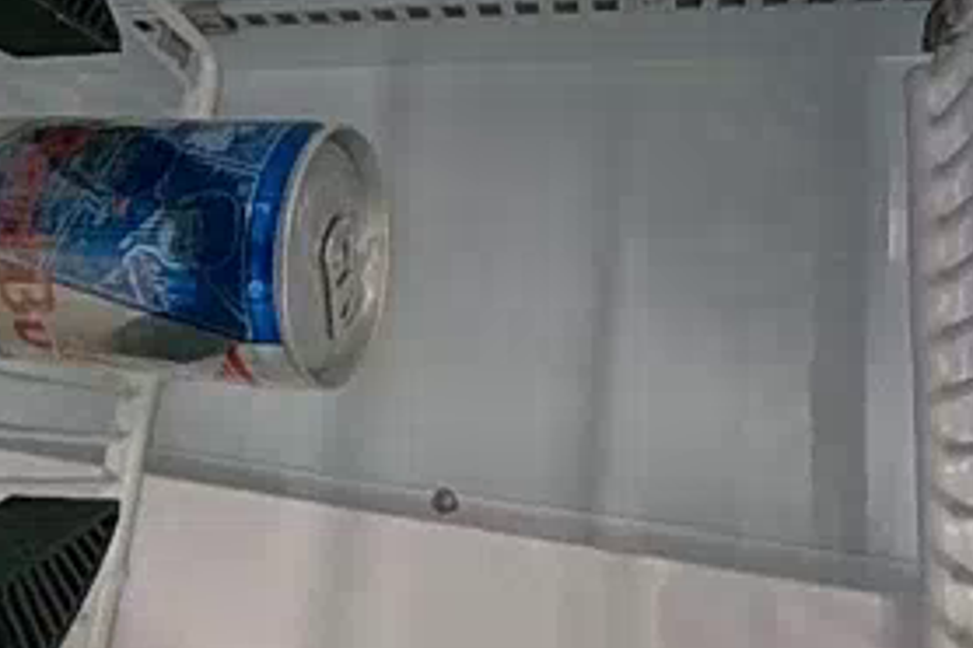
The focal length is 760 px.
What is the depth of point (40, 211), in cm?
14.0
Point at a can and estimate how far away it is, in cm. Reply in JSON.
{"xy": [145, 246], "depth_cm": 13.2}
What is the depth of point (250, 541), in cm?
28.7
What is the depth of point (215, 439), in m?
0.32
